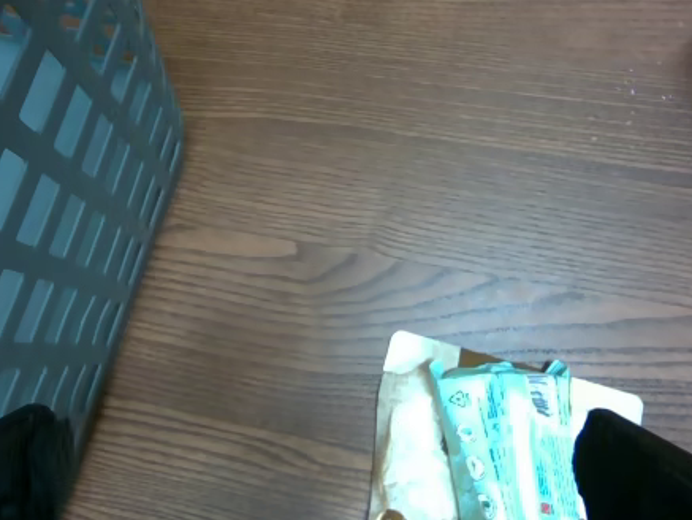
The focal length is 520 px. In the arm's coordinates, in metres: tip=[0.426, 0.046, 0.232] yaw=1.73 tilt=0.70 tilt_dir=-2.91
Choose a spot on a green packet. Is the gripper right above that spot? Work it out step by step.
Green packet: pixel (505, 405)
Spot straight below the gripper: (330, 399)
Error right in the image ~ 0.098 m
Error up in the image ~ -0.002 m
Image right, in the arm's axes = (cos(yaw), sin(yaw)) = (cos(1.73), sin(1.73)) = (-0.159, 0.987)
Image up, in the arm's axes = (-sin(yaw), cos(yaw)) = (-0.987, -0.159)
Move = error right * image right + error up * image up = 0.098 * (-0.159, 0.987) + (-0.002) * (-0.987, -0.159) = (-0.014, 0.097) m
New position = tip + move = (0.426, 0.046) + (-0.014, 0.097) = (0.412, 0.143) m
Distance to move = sqrt((-0.014)**2 + 0.097**2) = 0.098 m
Lined up (within 0.02 m)? 0.098 >= 0.02, so no
